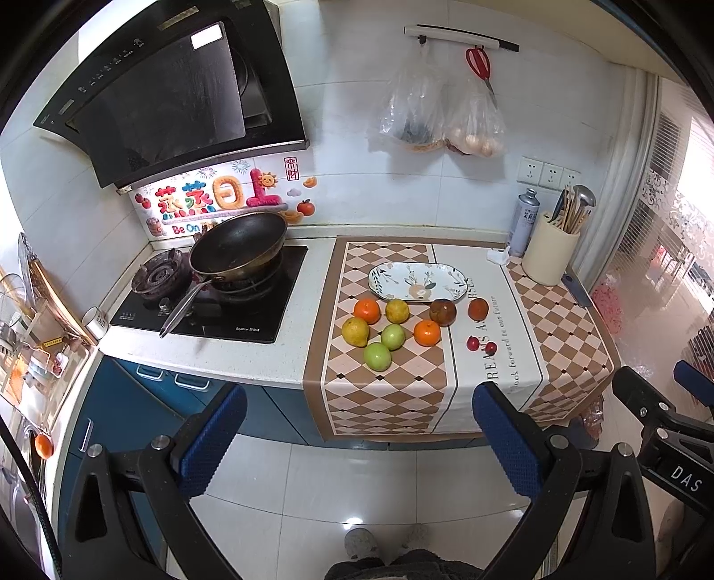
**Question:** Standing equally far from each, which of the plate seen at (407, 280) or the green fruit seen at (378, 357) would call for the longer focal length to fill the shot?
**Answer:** the green fruit

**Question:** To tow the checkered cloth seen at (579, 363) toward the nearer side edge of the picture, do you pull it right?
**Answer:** yes

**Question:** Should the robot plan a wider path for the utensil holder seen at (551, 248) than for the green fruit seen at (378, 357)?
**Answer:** yes

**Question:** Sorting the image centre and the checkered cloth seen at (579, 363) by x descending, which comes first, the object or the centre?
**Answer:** the object

